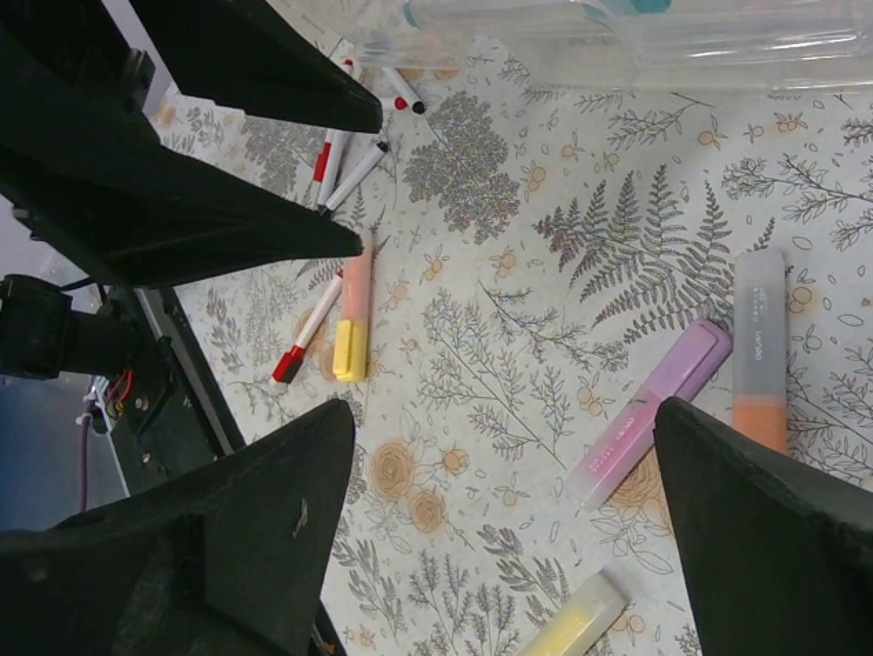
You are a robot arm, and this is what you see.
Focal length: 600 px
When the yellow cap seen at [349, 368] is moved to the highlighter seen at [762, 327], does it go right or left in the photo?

right

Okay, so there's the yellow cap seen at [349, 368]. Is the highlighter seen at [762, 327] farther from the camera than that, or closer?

closer

